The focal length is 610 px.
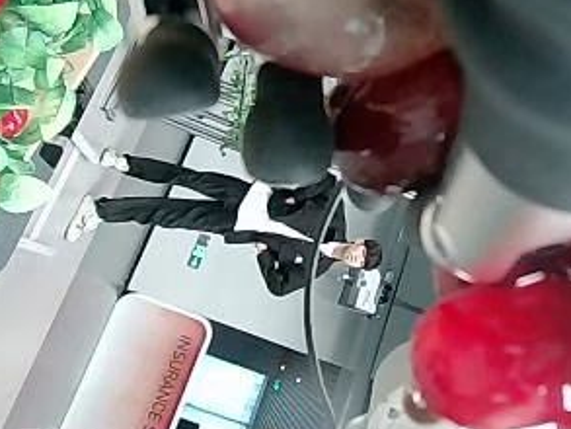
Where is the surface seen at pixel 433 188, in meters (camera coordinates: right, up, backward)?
(0.028, 0.005, -0.112)

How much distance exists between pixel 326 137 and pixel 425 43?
0.027 metres

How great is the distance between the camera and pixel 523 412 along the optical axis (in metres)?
0.104

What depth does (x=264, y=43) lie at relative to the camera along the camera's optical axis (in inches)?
4.26

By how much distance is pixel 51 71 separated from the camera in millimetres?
533

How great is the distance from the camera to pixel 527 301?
10.3 cm

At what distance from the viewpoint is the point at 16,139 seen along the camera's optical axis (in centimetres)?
60.7

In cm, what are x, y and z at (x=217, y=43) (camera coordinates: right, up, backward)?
(-1.4, 3.7, -13.4)

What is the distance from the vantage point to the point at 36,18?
0.496m

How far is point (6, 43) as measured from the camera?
51.2 centimetres

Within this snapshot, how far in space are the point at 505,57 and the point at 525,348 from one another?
0.192 feet

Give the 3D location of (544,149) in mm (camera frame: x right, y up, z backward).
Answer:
(30, 8, -68)

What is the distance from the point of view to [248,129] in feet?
0.407

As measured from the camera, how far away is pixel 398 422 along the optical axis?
11.67 inches
